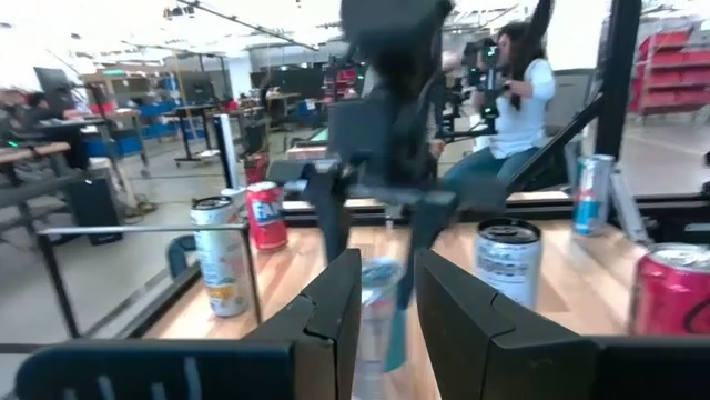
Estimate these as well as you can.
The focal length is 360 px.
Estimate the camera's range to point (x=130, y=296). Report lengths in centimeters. The depth is 231.6 centimeters.
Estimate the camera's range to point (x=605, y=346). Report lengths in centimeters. The depth is 3.6 centimeters.
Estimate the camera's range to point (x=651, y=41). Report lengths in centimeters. The depth is 405.9 centimeters.
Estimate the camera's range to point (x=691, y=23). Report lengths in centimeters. The depth is 395.2 centimeters.
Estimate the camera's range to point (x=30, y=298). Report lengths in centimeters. The depth is 233.9 centimeters.
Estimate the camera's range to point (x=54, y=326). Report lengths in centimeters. The depth is 202.0 centimeters.
